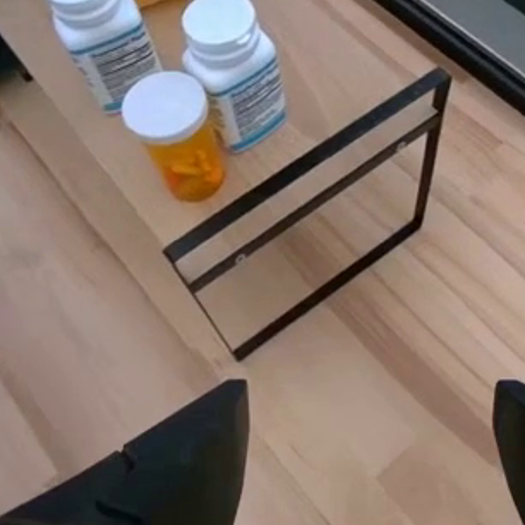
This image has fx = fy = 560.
<question>For the log: distance between the white-capped bottle at (229, 59) and the orange medicine bottle at (167, 96)?
a) 2 cm b) 12 cm c) 4 cm d) 7 cm</question>
<answer>c</answer>
<question>What depth does the camera see the round white cap at (229, 24) at?
a) 29 cm b) 13 cm c) 9 cm d) 20 cm</question>
<answer>a</answer>
<question>How long does the orange medicine bottle at (167, 96) measure from end to end?
a) 2 cm b) 3 cm c) 7 cm d) 16 cm</question>
<answer>c</answer>
<question>depth from camera for the white-capped bottle at (229, 59)
a) 15 cm b) 30 cm</question>
<answer>b</answer>
